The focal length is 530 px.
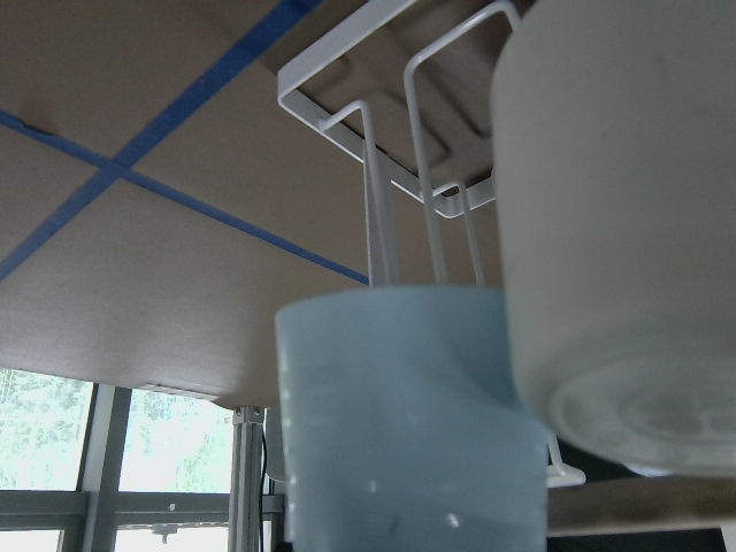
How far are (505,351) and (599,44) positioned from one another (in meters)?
0.058

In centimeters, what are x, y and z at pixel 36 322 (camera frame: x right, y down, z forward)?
(-28.0, 4.1, 44.6)

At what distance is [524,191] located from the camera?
96mm

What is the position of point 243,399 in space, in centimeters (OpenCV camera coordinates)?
(-17.1, 17.0, 72.0)

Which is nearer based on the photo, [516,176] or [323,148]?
[516,176]

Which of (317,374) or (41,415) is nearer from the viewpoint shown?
(317,374)

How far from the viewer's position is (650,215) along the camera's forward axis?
2.98 inches

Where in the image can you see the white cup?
[621,229]

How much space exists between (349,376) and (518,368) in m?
0.031

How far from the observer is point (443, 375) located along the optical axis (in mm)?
99

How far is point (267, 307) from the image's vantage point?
0.443 metres

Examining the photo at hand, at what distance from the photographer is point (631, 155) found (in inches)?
3.16

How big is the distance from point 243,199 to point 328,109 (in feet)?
0.284

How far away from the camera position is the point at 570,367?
0.268 ft

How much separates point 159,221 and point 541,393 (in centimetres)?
28.0

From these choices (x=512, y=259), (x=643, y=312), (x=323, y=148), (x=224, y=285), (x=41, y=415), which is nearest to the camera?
(x=643, y=312)

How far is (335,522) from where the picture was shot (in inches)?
4.01

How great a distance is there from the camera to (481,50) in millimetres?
214
